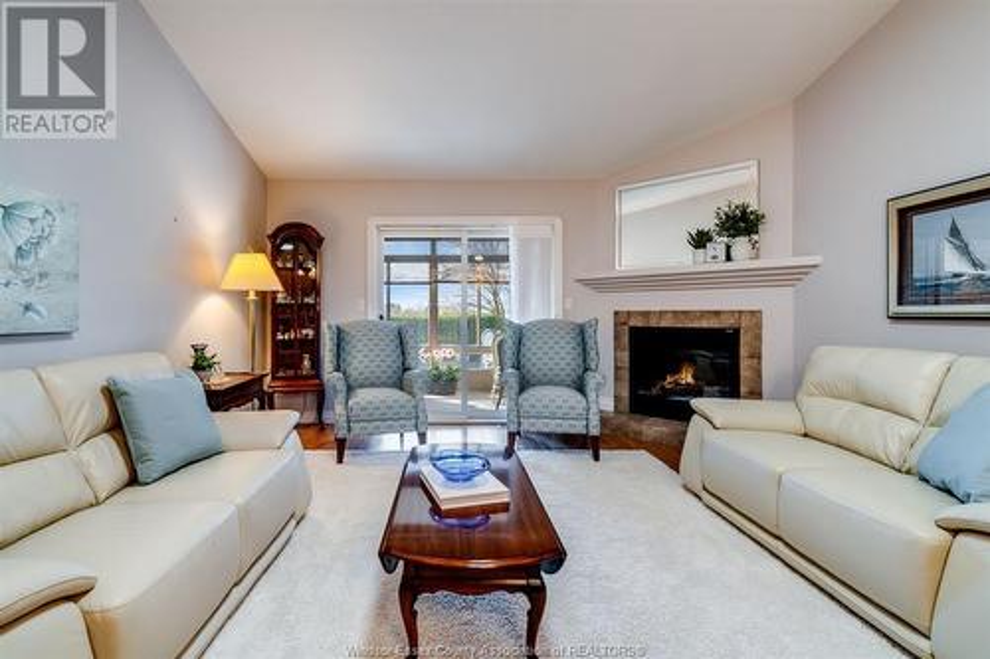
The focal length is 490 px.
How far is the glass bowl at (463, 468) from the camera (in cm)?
207.4
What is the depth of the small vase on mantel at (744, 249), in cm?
395.9
